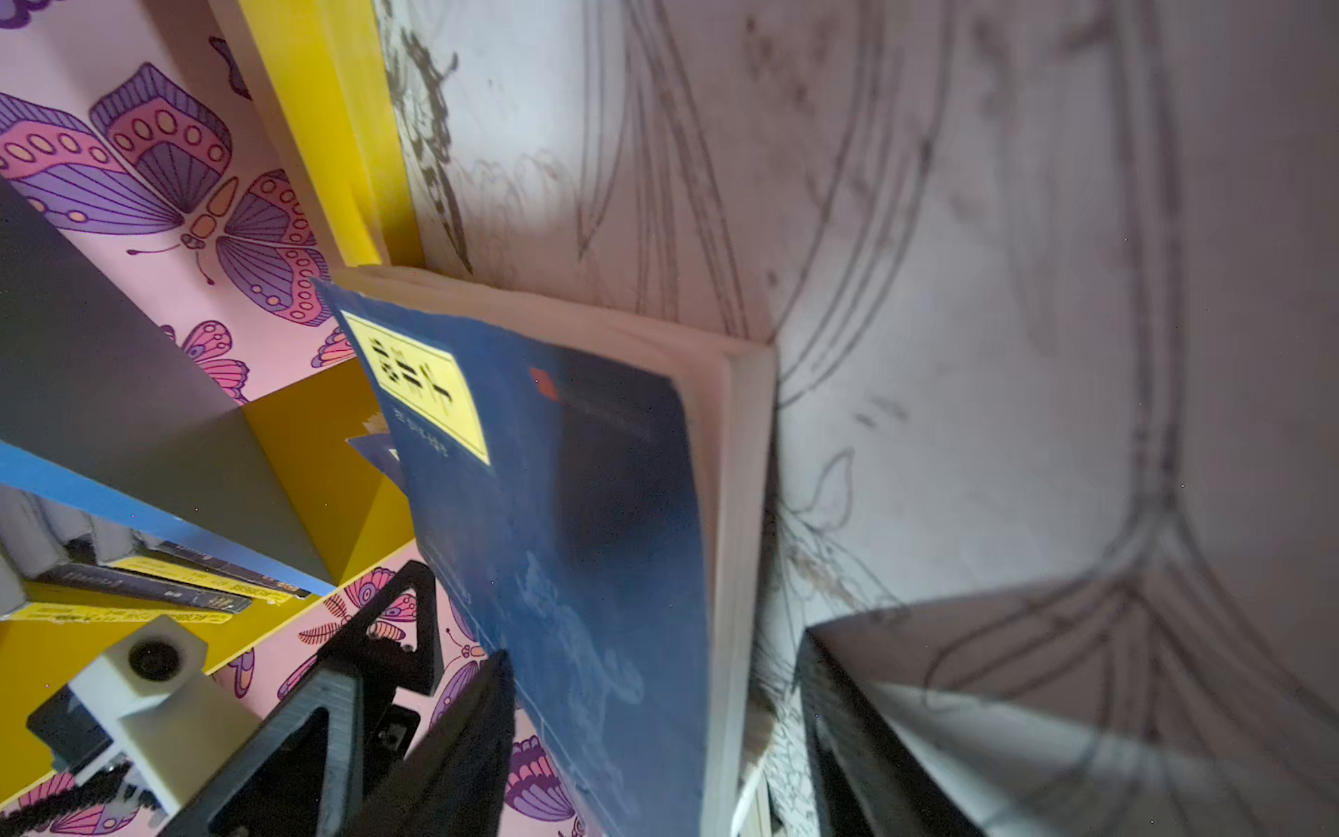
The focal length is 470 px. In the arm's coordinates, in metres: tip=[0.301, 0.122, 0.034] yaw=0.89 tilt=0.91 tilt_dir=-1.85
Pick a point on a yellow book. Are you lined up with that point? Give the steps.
Yellow book: at (155, 565)
Spot straight below the gripper: (656, 672)
Gap right in the image ≈ -0.245 m
Gap up in the image ≈ -0.134 m (as if seen from straight overhead; perspective puts the point's pixel above the landing spot)
Image right, in the arm's axes = (cos(yaw), sin(yaw)) = (cos(0.89), sin(0.89)) = (0.629, 0.777)
Image up, in the arm's axes = (-sin(yaw), cos(yaw)) = (-0.777, 0.629)
Move = gap right × image right + gap up × image up = -0.245 × (0.629, 0.777) + (-0.134) × (-0.777, 0.629) = (-0.050, -0.275) m
New position = tip + move = (0.301, 0.122) + (-0.050, -0.275) = (0.251, -0.153) m
Length of the move = √((-0.050)² + (-0.275)²) = 0.280 m
Lined up (within 0.02 m)? 0.280 ≥ 0.02, so no
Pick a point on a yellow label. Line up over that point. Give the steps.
Yellow label: at (415, 370)
Spot straight below the gripper: (656, 672)
Gap right in the image ≈ -0.097 m
Gap up in the image ≈ 0.014 m
Image right, in the arm's axes = (cos(yaw), sin(yaw)) = (cos(0.89), sin(0.89)) = (0.629, 0.777)
Image up, in the arm's axes = (-sin(yaw), cos(yaw)) = (-0.777, 0.629)
Move = gap right × image right + gap up × image up = -0.097 × (0.629, 0.777) + 0.014 × (-0.777, 0.629) = (-0.072, -0.067) m
New position = tip + move = (0.301, 0.122) + (-0.072, -0.067) = (0.229, 0.055) m
Length of the move = √((-0.072)² + (-0.067)²) = 0.098 m
Lined up before moving (within 0.02 m)? 0.098 ≥ 0.02, so no
